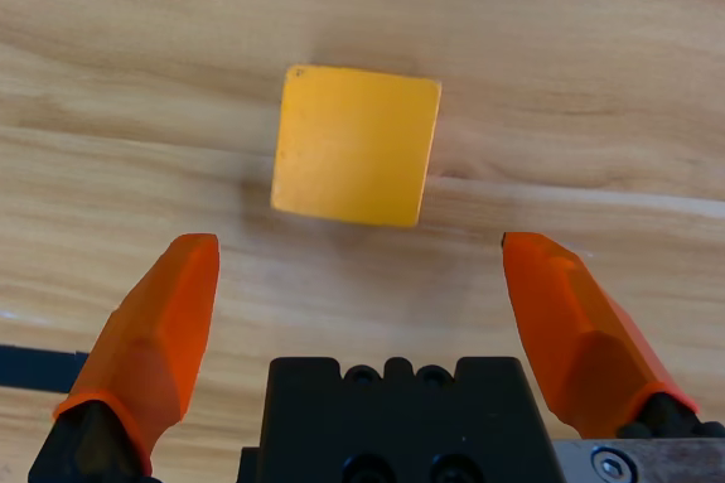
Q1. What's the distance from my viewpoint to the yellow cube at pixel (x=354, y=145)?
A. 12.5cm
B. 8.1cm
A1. A

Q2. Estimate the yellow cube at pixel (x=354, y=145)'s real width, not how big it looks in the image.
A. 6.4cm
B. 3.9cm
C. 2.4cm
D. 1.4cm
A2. B

